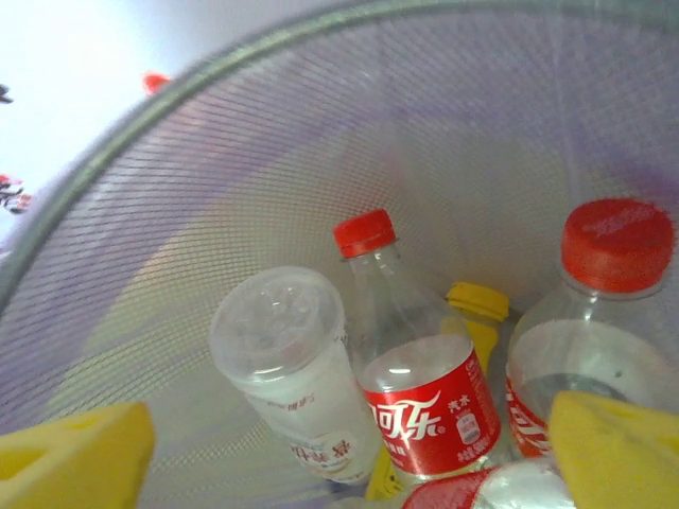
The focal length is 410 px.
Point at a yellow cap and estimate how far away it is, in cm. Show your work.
Position in the image: (472, 297)
Edge pixels: (449, 290), (507, 309)
Size in the image = √((507 − 449)² + (309 − 290)²) = 61 px
Real size ≈ 4.0 cm
Depth = focal length × real size / size in the image = 410 × 4.0 / 61 = 26.9 cm
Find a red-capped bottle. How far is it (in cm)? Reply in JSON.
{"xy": [418, 371], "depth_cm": 18.8}
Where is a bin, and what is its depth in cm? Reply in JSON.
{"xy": [472, 117], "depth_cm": 14.5}
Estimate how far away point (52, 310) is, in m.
0.154
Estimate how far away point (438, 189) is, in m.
0.192
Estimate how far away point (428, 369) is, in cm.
18.9
